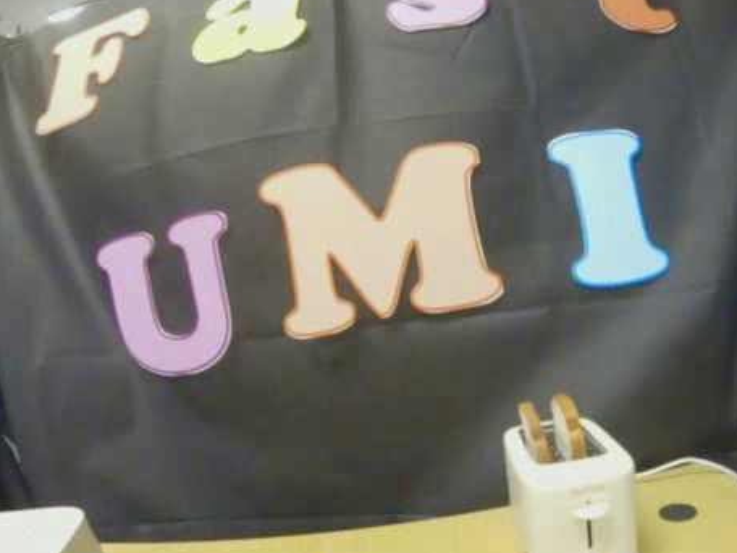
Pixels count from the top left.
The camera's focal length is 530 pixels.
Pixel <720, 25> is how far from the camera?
83.8 cm

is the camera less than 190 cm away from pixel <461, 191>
Yep

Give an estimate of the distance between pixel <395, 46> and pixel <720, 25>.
72.2 cm

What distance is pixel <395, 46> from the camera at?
89.5 cm

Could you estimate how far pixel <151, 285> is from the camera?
88.7 cm

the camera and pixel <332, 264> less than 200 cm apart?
Yep

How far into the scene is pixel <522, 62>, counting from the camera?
87.0 cm

